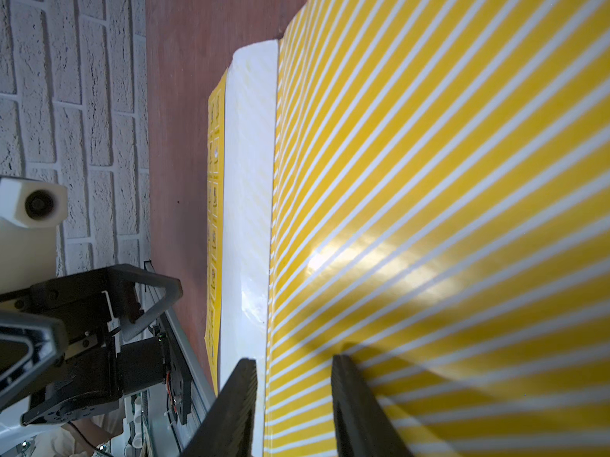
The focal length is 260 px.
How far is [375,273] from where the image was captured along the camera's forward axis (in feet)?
0.295

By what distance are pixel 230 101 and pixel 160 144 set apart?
32.1 cm

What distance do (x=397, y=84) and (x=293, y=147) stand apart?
0.057 meters

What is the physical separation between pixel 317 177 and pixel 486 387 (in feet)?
0.268

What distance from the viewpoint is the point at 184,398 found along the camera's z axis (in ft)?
1.035

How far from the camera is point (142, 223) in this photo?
0.625 metres

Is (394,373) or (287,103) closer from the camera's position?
(394,373)

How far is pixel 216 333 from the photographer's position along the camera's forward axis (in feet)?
0.722

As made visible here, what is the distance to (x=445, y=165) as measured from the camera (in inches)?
2.71

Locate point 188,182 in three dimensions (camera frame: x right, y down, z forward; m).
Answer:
(-0.134, -0.049, 0.295)

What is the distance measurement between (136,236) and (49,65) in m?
0.354

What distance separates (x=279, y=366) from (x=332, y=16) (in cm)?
15.5

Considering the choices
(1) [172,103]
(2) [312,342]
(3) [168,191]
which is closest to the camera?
(2) [312,342]

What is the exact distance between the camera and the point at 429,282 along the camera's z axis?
0.247 feet

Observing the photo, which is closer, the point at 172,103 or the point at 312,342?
the point at 312,342

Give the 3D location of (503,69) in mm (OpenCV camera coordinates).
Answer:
(44, -33, 58)

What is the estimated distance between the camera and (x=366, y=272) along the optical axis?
3.65 inches

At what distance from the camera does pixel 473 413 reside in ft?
0.228

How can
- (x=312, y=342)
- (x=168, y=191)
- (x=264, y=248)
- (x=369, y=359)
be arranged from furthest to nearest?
(x=168, y=191) → (x=264, y=248) → (x=312, y=342) → (x=369, y=359)

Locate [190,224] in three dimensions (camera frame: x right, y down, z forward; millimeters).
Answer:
(-132, -5, 295)

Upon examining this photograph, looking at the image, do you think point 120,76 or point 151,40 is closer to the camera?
point 151,40

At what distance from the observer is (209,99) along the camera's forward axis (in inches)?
8.58

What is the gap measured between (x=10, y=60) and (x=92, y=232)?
1.066 ft
